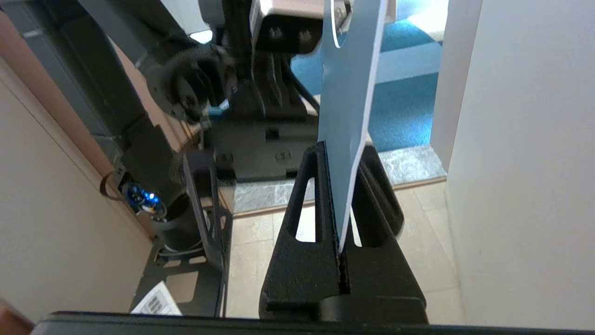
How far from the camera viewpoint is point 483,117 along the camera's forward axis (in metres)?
0.729

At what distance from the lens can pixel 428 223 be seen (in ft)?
3.581

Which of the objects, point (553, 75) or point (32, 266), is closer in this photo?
point (553, 75)

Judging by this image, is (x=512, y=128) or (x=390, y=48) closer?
(x=512, y=128)

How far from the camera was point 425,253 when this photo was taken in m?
1.009

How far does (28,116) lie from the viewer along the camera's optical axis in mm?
725

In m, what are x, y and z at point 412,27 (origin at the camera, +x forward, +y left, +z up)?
(2.478, -0.946, 1.172)

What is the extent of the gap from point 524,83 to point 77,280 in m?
1.087

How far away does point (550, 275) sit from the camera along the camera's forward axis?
41.9 centimetres

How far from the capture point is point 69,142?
2.703 ft

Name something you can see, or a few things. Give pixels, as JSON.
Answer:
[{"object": "card", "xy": [349, 116]}]

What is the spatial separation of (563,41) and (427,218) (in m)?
0.804

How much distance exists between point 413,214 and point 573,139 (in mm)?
791

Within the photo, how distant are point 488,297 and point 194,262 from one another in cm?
63.1

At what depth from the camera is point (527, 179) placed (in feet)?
1.618

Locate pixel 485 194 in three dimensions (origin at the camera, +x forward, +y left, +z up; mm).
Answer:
(696, -438, -60)

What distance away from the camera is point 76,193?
821mm

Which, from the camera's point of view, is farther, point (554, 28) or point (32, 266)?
point (32, 266)
